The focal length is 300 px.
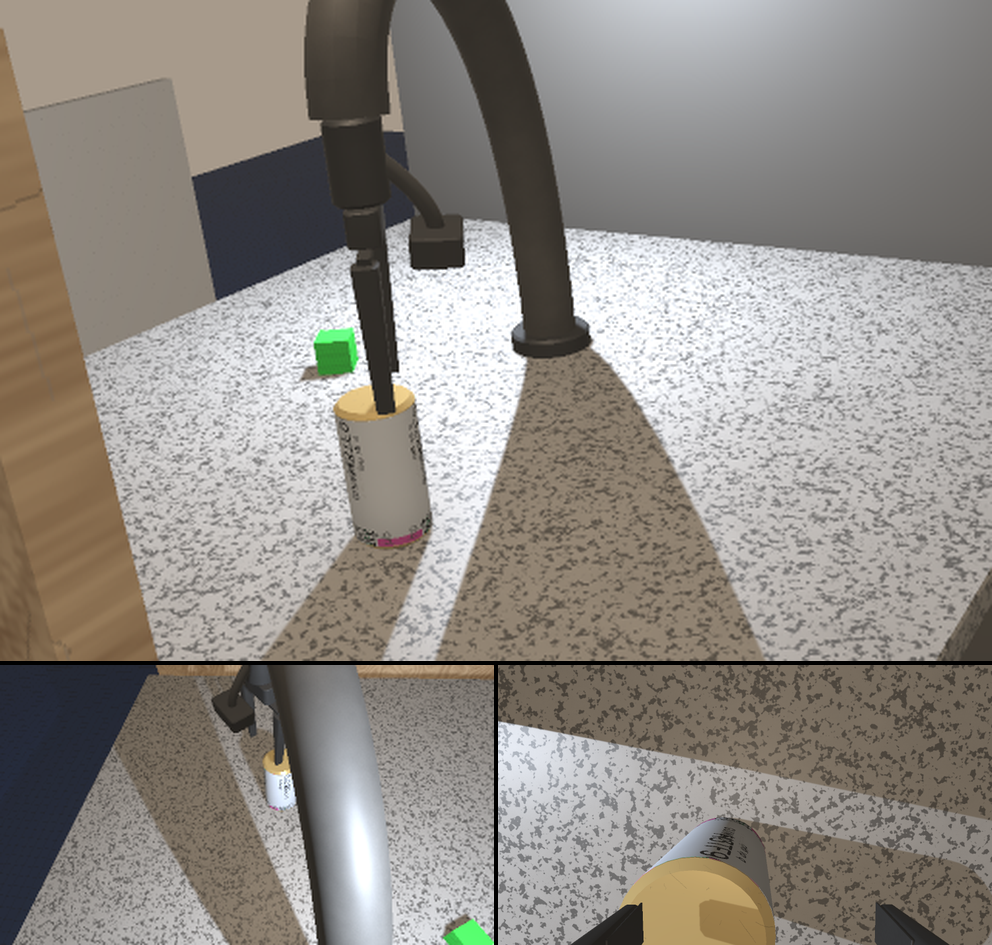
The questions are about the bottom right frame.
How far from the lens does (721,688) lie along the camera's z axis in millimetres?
230

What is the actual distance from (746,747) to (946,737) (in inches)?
6.10

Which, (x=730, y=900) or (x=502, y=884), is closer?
(x=730, y=900)

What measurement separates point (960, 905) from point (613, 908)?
0.282 metres

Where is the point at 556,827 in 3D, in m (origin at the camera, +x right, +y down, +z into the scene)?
(-0.149, 0.018, 0.246)

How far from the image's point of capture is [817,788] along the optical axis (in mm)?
236

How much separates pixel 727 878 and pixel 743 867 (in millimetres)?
13

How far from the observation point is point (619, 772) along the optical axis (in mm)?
239

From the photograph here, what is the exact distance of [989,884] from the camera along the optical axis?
9.41 inches

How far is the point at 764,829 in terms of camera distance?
0.240m

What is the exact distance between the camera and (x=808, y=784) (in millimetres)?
236

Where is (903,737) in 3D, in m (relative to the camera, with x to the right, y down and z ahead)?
(0.122, -0.052, 0.230)

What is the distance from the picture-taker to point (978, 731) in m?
0.227

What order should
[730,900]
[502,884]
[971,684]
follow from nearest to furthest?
[730,900] < [971,684] < [502,884]

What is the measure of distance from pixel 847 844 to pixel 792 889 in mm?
57

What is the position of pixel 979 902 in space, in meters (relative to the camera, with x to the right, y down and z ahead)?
(0.191, 0.079, 0.241)

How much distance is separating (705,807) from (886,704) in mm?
161

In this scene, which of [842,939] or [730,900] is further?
[842,939]

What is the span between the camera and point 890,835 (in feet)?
0.780

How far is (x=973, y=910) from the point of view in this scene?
0.793 ft

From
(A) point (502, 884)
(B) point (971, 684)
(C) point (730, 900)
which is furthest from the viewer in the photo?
(A) point (502, 884)

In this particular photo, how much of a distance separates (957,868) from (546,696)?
348 millimetres
